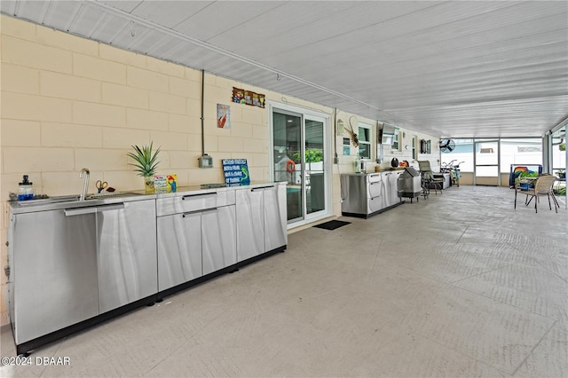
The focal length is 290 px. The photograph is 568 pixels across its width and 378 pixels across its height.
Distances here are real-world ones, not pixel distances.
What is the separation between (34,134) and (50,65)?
619 mm

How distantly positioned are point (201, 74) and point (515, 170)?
46.8 feet

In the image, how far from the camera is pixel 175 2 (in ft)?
7.10

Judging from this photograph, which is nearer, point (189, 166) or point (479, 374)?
point (479, 374)

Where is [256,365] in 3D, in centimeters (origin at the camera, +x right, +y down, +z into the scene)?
(-17, 109, 177)

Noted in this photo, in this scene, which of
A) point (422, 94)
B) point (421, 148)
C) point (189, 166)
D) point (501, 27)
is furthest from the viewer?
point (421, 148)

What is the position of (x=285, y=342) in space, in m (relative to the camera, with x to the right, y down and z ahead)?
(0.01, 1.07, 1.99)

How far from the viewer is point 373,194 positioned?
6605mm

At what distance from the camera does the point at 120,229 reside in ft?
7.57

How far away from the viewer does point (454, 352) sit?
72.2 inches

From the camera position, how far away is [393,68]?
12.5 ft

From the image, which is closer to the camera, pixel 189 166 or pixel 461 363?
pixel 461 363

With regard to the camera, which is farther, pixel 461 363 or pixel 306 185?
pixel 306 185

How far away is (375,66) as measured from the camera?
3.69 m

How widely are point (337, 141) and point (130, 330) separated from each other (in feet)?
17.4

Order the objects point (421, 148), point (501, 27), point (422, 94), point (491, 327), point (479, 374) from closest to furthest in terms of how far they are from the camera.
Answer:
point (479, 374), point (491, 327), point (501, 27), point (422, 94), point (421, 148)

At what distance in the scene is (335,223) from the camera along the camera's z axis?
5.94 meters

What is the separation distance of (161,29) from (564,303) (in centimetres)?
424

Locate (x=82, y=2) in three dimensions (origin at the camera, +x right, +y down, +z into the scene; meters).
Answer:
(-1.51, -1.40, 2.14)

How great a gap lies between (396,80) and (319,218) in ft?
9.72

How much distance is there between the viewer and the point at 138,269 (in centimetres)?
243

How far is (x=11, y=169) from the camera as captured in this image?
228 cm

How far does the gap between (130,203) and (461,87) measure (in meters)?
5.18
